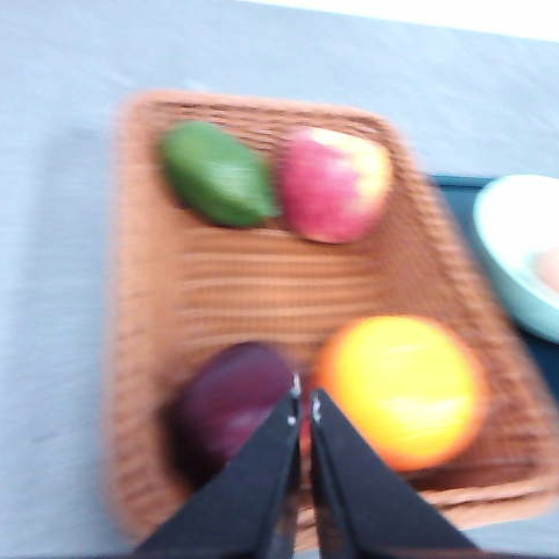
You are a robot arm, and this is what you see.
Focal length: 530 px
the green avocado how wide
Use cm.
From the image, the width of the green avocado is estimated at 5.3cm.
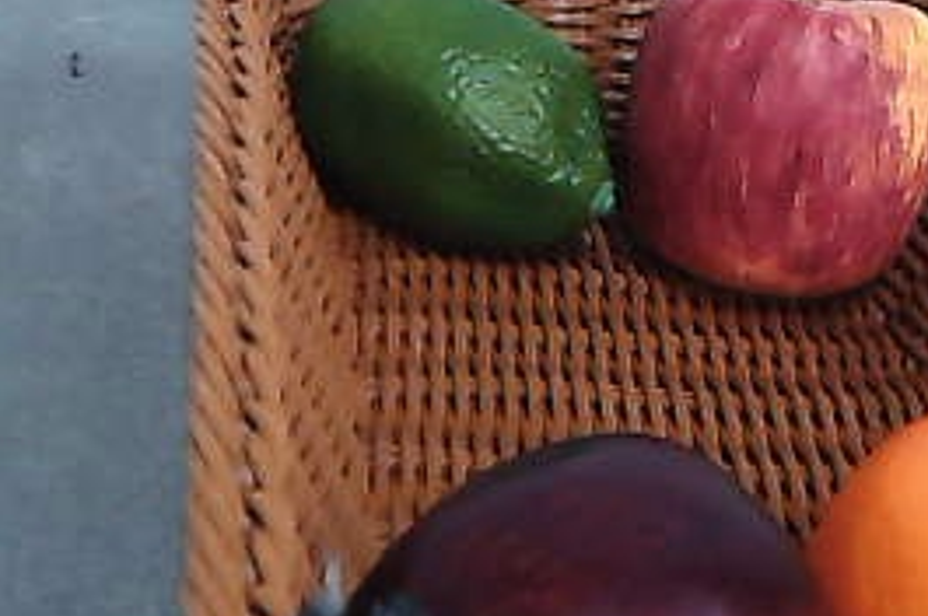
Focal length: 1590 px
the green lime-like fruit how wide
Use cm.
From the image, the width of the green lime-like fruit is estimated at 5.6cm.
